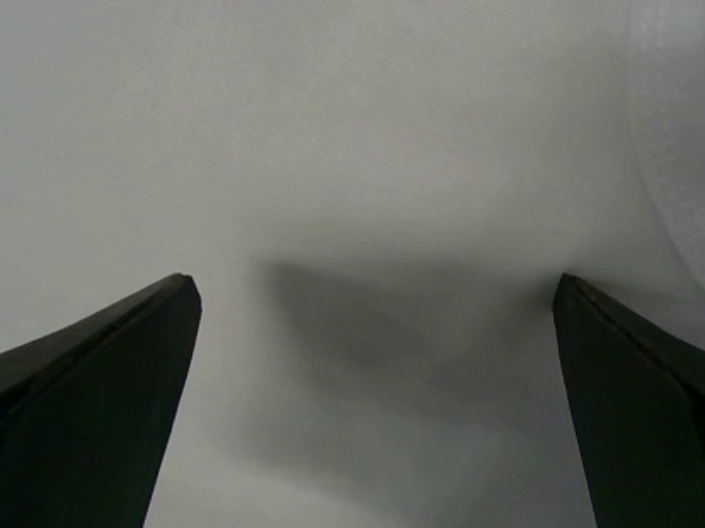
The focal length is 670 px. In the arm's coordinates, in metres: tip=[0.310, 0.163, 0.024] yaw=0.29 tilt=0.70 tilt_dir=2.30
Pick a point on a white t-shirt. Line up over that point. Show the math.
White t-shirt: at (366, 65)
Going straight down, the gripper lands at: (398, 273)
Offset right in the picture ≈ -0.007 m
Offset up in the picture ≈ 0.049 m
Picture right, in the arm's axes = (cos(yaw), sin(yaw)) = (cos(0.29), sin(0.29)) = (0.958, 0.286)
Picture up, in the arm's axes = (-sin(yaw), cos(yaw)) = (-0.286, 0.958)
Move = offset right × picture right + offset up × picture up = -0.007 × (0.958, 0.286) + 0.049 × (-0.286, 0.958) = (-0.021, 0.045) m
Target = tip + move = (0.310, 0.163) + (-0.021, 0.045) = (0.289, 0.208) m
Length of the move = √((-0.021)² + 0.045²) = 0.050 m
Already lined up (within 0.02 m)? 0.050 ≥ 0.02, so no
